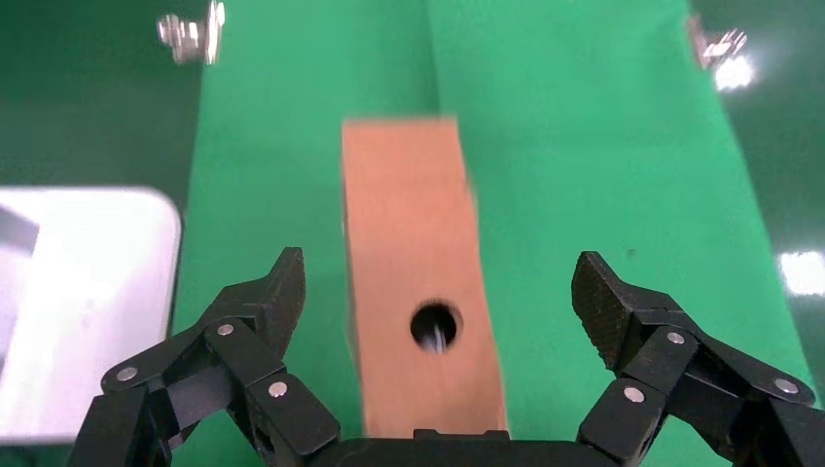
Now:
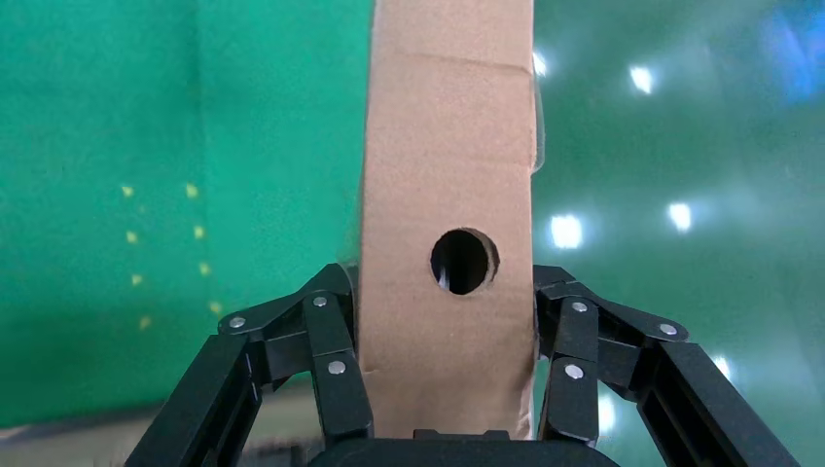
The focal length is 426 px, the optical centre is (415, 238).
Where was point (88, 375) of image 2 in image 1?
out of view
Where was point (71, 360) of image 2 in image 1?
out of view
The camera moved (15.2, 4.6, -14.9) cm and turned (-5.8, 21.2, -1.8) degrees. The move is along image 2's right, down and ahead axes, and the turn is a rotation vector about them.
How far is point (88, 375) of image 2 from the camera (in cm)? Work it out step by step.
In image 1: out of view, so can't triangulate
Depth: about 41.3 cm
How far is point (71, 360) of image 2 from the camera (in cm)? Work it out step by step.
In image 1: out of view, so can't triangulate
Depth: about 41.1 cm
